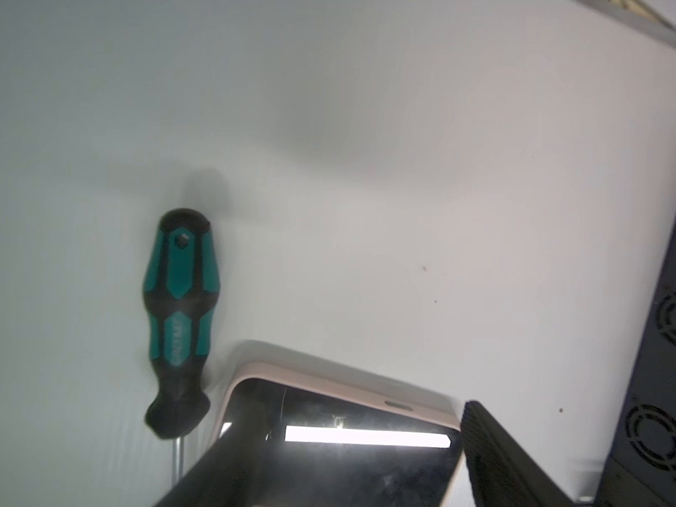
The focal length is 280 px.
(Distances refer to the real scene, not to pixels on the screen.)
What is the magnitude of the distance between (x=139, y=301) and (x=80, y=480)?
0.319ft

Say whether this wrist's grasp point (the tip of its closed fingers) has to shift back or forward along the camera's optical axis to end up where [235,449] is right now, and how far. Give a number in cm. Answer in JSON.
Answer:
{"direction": "back", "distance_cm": 1.8}

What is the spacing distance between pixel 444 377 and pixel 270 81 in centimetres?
18.8

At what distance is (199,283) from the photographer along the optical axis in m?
0.130

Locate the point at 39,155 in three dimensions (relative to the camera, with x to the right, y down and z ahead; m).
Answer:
(-0.133, -0.041, 0.141)

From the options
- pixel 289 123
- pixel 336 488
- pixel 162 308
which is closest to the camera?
pixel 162 308

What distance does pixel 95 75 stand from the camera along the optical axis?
138mm

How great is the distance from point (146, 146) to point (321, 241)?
9.3 centimetres

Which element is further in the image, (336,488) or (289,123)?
(336,488)

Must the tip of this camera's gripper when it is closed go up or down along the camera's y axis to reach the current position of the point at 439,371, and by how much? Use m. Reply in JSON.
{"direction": "down", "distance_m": 0.020}

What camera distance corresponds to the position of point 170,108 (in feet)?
0.467

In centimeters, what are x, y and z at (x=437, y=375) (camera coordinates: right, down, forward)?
(6.5, 7.3, 17.7)

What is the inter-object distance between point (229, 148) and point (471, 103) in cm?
13.3

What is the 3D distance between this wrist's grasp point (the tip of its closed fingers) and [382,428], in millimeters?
90

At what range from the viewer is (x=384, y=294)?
165 mm

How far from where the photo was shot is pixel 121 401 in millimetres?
160

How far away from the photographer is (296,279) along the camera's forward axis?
15.9 centimetres

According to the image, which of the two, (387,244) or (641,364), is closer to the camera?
(387,244)

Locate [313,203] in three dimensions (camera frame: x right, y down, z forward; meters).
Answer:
(-0.012, -0.025, 0.154)

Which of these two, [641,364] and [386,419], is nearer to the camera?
[386,419]

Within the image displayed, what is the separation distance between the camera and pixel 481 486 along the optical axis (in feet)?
0.251

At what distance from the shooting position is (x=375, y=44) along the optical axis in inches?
5.75

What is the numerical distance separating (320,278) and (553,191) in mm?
154

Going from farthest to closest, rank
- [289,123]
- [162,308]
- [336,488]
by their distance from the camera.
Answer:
[336,488] > [289,123] > [162,308]

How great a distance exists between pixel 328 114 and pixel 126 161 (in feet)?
0.324

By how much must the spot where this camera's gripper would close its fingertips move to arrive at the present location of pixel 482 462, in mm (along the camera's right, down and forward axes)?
(31, 4, -20)

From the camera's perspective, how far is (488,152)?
0.524ft
